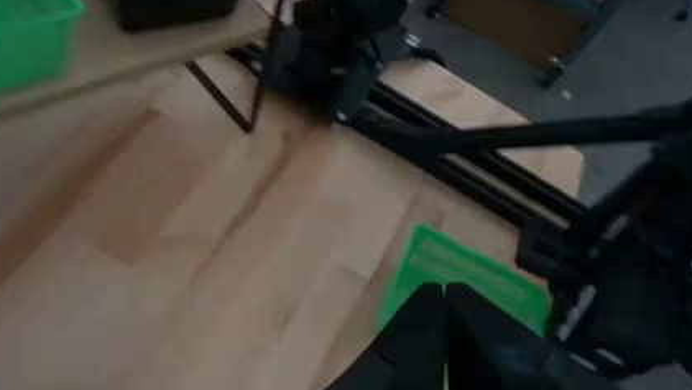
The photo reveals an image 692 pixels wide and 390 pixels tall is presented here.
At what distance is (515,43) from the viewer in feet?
7.457

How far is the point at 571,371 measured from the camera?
65 mm

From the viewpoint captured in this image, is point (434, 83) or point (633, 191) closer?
point (633, 191)

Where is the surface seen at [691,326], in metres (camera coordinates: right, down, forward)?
(0.284, 0.108, 0.406)

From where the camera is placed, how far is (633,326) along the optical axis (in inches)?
14.81

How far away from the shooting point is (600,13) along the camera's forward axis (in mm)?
2021

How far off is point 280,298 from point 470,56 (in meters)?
1.948

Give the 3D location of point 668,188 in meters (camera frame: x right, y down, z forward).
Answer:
(0.241, -0.005, 0.376)

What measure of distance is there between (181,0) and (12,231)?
231mm

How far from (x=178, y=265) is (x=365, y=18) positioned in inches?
11.50

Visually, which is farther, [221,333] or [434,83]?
[434,83]

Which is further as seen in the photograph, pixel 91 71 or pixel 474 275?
pixel 474 275

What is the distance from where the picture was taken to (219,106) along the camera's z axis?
58.6 cm

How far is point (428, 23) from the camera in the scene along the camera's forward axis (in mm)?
2248

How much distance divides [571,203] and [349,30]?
0.344 meters

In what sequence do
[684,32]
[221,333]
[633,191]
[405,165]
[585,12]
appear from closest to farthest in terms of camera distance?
[221,333] → [633,191] → [405,165] → [585,12] → [684,32]

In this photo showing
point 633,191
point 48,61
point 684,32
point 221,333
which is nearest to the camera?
point 48,61

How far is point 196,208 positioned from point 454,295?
17.50 inches

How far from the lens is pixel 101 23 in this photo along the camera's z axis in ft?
1.316

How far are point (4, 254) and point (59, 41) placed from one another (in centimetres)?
19.3

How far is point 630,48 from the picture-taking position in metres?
2.714

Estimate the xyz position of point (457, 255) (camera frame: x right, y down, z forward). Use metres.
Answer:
(0.110, 0.060, 0.514)

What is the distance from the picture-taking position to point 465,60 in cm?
219.6
